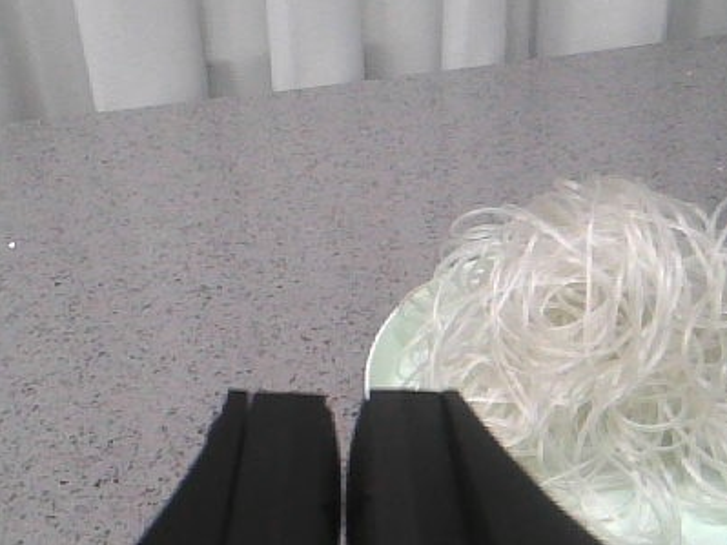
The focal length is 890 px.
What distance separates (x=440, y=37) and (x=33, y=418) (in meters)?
0.427

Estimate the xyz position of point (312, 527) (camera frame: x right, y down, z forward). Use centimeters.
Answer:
(-0.5, 2.5, 8.8)

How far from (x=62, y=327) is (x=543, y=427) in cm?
24.6

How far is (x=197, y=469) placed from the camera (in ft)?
0.313

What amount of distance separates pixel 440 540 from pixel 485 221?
40.9 centimetres

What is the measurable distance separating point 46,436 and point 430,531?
31.7cm

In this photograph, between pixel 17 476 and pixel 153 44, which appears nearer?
pixel 17 476

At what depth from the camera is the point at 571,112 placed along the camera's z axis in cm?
59.8

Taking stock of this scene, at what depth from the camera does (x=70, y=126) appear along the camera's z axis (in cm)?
63.4

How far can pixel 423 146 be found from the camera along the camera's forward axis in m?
0.570

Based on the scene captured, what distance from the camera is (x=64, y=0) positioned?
0.639 m

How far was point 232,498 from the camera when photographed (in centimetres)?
9.1

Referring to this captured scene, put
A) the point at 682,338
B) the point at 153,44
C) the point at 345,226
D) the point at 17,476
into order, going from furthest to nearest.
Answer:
the point at 153,44
the point at 345,226
the point at 17,476
the point at 682,338

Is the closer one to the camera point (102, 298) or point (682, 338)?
point (682, 338)

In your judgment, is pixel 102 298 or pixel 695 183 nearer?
pixel 102 298

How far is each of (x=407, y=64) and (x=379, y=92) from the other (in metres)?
0.059

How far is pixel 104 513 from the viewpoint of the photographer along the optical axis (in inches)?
13.21

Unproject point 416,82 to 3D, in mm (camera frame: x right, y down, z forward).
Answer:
(39, -140, 658)

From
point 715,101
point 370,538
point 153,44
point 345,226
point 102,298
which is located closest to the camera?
point 370,538

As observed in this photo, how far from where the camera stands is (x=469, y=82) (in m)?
0.652

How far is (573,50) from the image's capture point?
0.697m

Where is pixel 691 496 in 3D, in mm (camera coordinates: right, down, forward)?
(114, 78, 317)

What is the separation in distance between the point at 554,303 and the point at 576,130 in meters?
0.293
